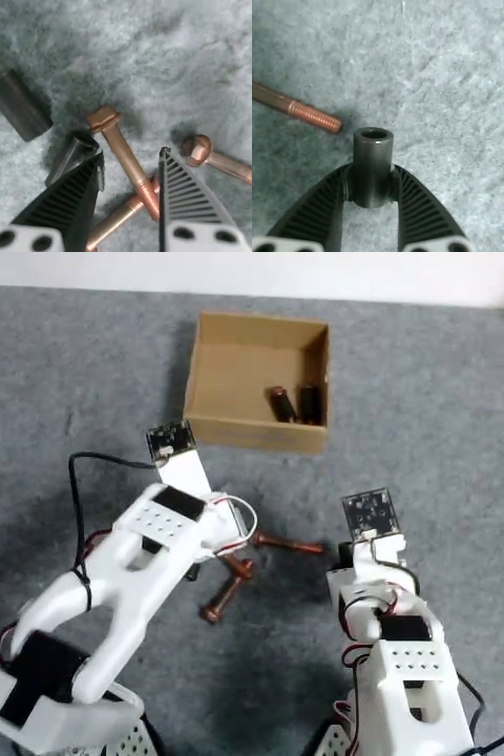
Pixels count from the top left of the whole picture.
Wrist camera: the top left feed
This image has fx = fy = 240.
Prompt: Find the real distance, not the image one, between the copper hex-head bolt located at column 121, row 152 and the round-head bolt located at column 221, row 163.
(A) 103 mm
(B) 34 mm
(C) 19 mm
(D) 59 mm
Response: D

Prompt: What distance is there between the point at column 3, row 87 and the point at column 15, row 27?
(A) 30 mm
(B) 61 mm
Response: A

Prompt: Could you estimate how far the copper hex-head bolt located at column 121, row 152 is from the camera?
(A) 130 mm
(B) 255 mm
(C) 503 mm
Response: A

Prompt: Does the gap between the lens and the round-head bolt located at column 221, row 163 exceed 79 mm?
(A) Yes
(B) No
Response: A

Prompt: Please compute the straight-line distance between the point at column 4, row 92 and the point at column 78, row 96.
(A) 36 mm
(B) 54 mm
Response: A

